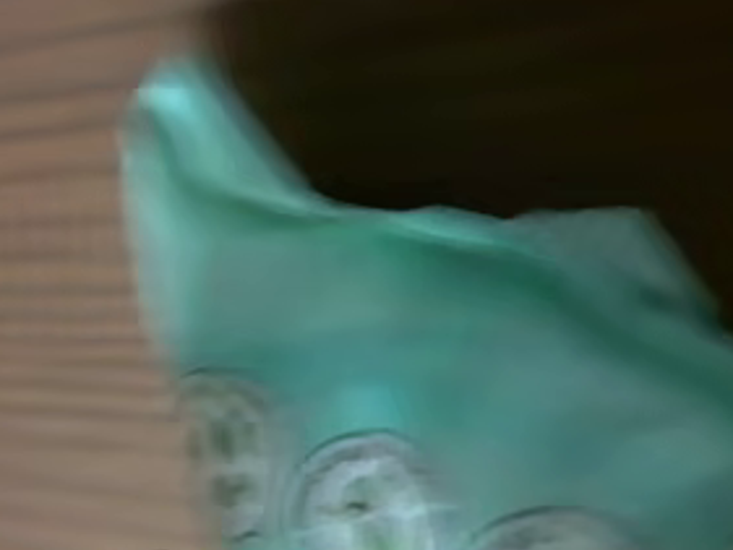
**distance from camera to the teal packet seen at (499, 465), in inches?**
3.1 inches.

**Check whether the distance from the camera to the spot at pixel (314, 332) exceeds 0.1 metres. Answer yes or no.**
No.

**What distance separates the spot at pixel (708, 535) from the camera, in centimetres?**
7.6 centimetres.

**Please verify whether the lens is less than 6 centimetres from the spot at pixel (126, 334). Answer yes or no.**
No.

